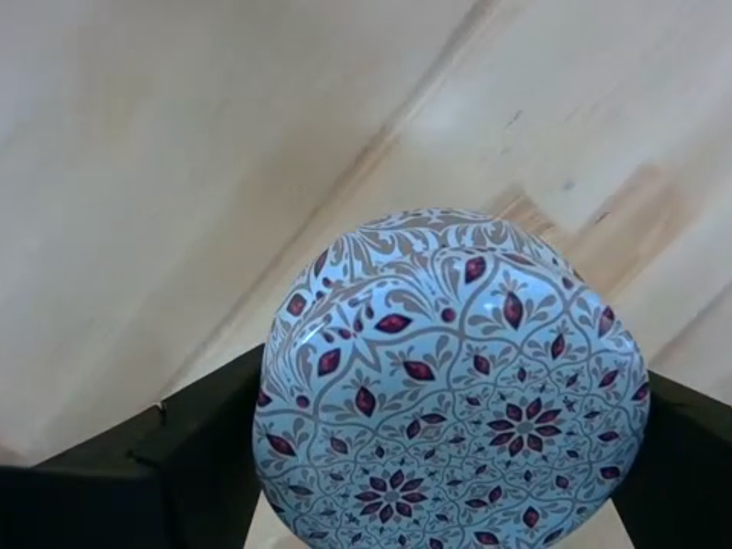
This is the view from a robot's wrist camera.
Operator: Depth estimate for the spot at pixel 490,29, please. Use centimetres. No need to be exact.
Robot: 20 centimetres
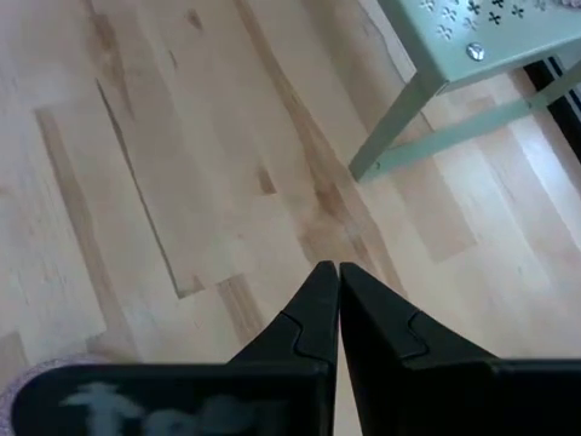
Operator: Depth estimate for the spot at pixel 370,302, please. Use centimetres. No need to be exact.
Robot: 8 centimetres
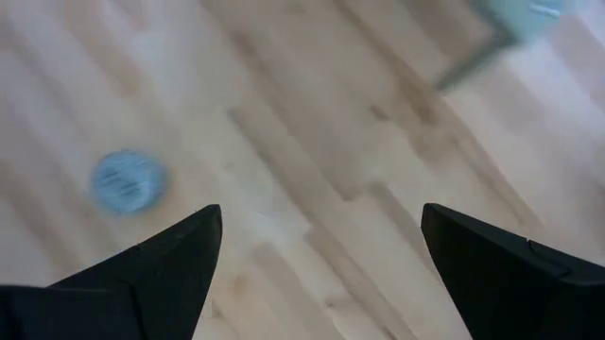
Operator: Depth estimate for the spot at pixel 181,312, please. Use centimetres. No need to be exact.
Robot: 8 centimetres
